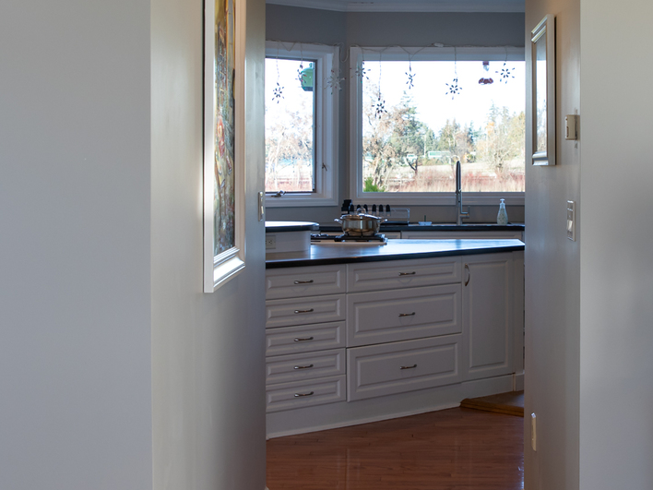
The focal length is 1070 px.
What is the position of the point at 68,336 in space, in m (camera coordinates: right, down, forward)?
(-0.55, 0.19, 2.40)

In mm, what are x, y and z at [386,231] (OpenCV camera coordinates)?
(452, -105, 7795)

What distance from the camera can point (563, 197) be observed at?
3.00 meters

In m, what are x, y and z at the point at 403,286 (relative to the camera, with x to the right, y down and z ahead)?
(0.42, 0.22, 5.73)

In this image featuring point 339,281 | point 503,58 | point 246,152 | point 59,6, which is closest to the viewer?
point 59,6

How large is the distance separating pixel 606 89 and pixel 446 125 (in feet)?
18.2

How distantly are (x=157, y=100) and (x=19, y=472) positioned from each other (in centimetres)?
86

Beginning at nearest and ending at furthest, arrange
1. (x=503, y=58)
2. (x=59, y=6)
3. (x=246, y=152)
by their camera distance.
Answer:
(x=59, y=6)
(x=246, y=152)
(x=503, y=58)

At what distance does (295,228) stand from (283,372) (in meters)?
0.76

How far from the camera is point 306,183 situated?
8198 millimetres

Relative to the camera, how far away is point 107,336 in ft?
7.82

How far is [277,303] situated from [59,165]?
120 inches

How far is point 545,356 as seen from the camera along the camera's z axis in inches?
134

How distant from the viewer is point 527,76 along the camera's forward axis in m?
3.89

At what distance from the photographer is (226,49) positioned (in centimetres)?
320

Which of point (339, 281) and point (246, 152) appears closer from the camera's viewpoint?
point (246, 152)

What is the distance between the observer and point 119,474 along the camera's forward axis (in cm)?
240

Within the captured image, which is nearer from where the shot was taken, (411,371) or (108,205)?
(108,205)

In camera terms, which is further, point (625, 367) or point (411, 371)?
point (411, 371)

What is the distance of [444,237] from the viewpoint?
7.40 meters

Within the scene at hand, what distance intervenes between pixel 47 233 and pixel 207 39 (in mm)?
725

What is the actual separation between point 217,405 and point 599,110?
4.49 ft

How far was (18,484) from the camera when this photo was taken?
8.00 ft
